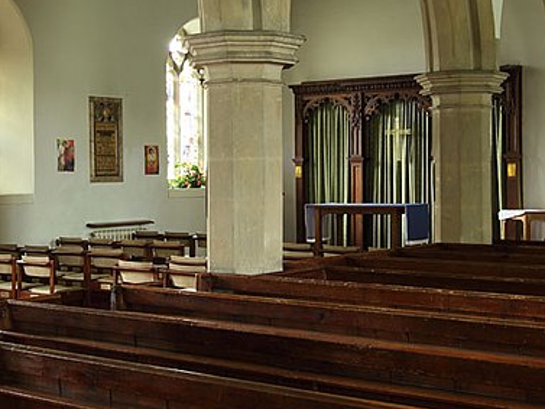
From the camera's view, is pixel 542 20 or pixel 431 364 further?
pixel 542 20

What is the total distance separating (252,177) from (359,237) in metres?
6.84

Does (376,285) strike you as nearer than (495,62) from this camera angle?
Yes

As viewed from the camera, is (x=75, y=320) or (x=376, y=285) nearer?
(x=75, y=320)

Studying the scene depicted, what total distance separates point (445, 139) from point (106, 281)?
3.08 meters

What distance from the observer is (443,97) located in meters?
8.23

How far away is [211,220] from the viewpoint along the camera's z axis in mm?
5941

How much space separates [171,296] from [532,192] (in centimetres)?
806

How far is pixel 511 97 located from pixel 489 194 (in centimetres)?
420

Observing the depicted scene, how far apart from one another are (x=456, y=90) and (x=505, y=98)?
166 inches

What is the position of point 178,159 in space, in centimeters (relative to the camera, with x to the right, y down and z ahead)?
(-125, -60, 1324)

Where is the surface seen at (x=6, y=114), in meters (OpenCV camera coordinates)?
(-2.96, -1.00, 10.93)

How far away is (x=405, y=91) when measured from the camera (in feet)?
41.5

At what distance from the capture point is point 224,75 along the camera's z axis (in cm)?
584

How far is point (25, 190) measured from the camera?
1080 cm

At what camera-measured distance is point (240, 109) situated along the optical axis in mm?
5832

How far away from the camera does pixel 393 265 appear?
20.5 ft

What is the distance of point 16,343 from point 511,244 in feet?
15.9

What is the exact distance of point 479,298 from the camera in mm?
4541

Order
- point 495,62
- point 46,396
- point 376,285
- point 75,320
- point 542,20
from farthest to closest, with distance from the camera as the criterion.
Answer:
point 542,20 → point 495,62 → point 376,285 → point 75,320 → point 46,396

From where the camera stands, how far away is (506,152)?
39.6 ft

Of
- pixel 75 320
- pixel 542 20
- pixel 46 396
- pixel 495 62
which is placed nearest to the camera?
pixel 46 396

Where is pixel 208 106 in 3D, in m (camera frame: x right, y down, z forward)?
(-0.38, -0.59, 5.94)
